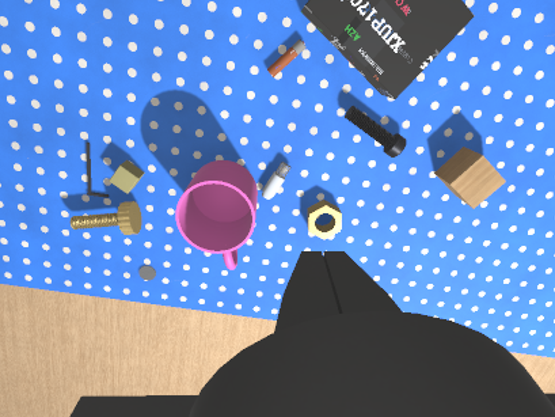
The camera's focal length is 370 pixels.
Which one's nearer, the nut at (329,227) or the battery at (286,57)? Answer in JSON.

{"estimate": "battery"}

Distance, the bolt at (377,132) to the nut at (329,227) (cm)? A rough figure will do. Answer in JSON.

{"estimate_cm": 12}

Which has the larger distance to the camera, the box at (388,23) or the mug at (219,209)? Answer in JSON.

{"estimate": "mug"}

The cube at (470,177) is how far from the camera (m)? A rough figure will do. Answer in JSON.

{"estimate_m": 0.40}

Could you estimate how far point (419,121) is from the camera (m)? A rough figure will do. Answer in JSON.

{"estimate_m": 0.42}

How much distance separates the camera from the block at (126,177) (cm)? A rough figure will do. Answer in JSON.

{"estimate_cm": 41}

